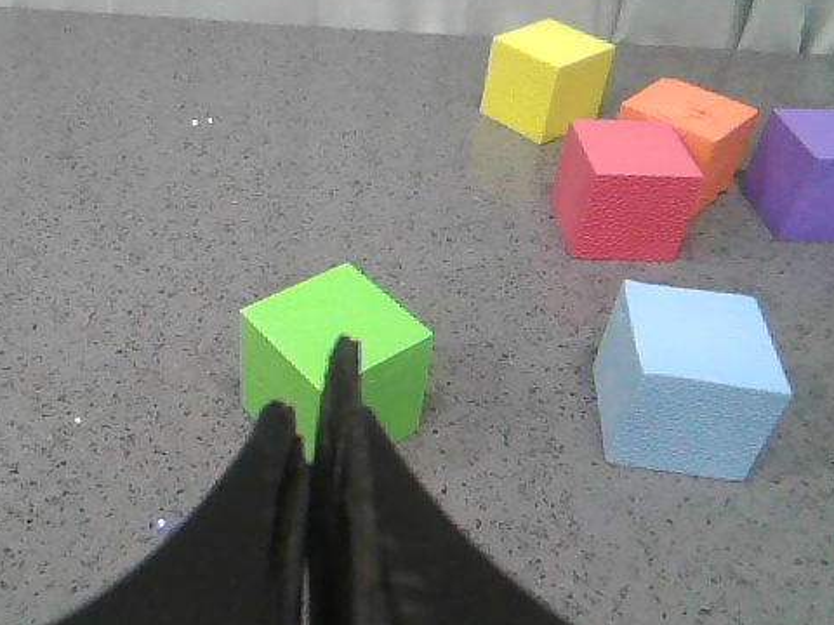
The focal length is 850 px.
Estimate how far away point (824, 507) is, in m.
0.373
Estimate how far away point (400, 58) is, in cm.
70.2
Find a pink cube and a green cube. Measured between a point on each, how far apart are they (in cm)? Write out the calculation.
Pink cube: at (628, 184), depth ≈ 46.7 cm
Green cube: at (292, 328), depth ≈ 35.7 cm
Gap in the image plane ≈ 19.3 cm
Depth gap = 46.7 − 35.7 = 11.0 cm
Distance = √(gap in the image plane² + depth gap²) = √(19.3² + 11.0²) = 22.2 cm
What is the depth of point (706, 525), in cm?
36.3
